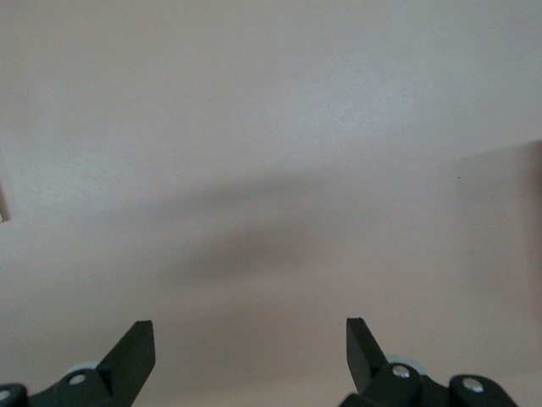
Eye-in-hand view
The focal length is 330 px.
Operator: How far away does point (x=378, y=269) sit from the point where this was shot?
Robot: roughly 46.9 centimetres
Operator: Is point (x=22, y=22) less than 85 centimetres out from the lens?
Robot: yes
Operator: Where along the depth axis is point (x=221, y=125), counting from the camera?
Robot: roughly 45.4 centimetres
Operator: Quick one: depth of point (x=445, y=226)?
Robot: roughly 45.1 centimetres
Operator: I'd like the distance from the camera to point (x=366, y=27).
Robot: roughly 41.7 centimetres
Operator: What's the distance to point (x=317, y=65) from the camera position?
Robot: roughly 43.0 centimetres
Operator: distance point (x=221, y=125) and point (x=317, y=65)
Robot: roughly 15.0 centimetres
Operator: How much distance lies between point (x=22, y=22) and point (x=464, y=147), point to point?
Robot: roughly 62.9 centimetres
